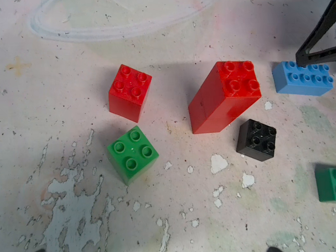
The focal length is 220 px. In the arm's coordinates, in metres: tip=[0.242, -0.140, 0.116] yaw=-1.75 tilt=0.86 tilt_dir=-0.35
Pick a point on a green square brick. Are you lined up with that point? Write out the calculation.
Green square brick: at (131, 155)
Where the gripper would land if lowered vertically: (132, 234)
Offset right in the picture ≈ -0.007 m
Offset up in the picture ≈ 0.057 m
Picture right, in the arm's axes = (cos(yaw), sin(yaw)) = (cos(-1.75), sin(-1.75)) = (-0.178, -0.984)
Picture up, in the arm's axes = (-sin(yaw), cos(yaw)) = (0.984, -0.178)
Move = offset right * picture right + offset up * picture up = -0.007 * (-0.178, -0.984) + 0.057 * (0.984, -0.178) = (0.057, -0.003) m
Target = tip + move = (0.242, -0.140) + (0.057, -0.003) = (0.299, -0.143) m
Distance to move = sqrt(0.057^2 + (-0.003)^2) = 0.057 m
Lined up (within 0.02 m)? 0.057 >= 0.02, so no
